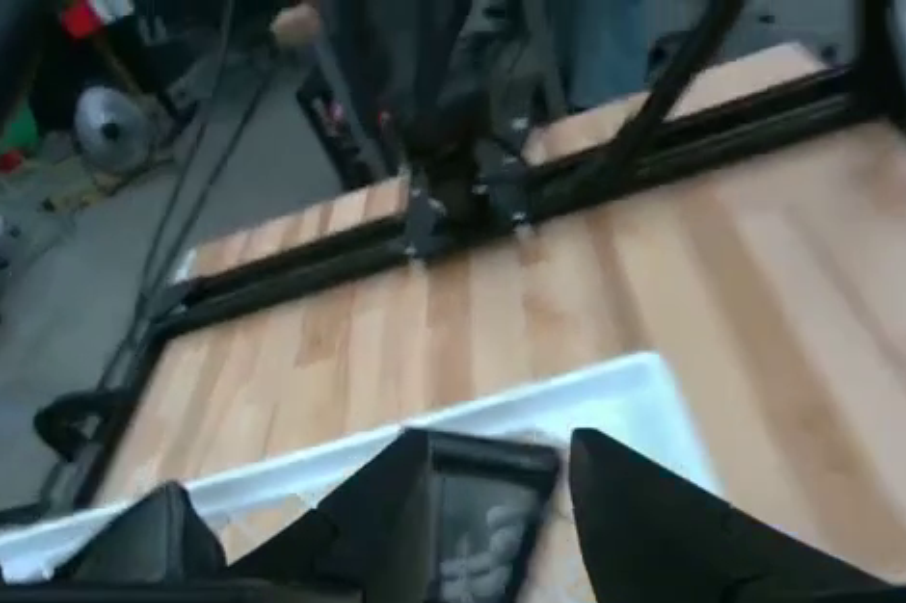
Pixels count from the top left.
TCP advance needed to reach the square plate @ (482, 530):
0.07 m
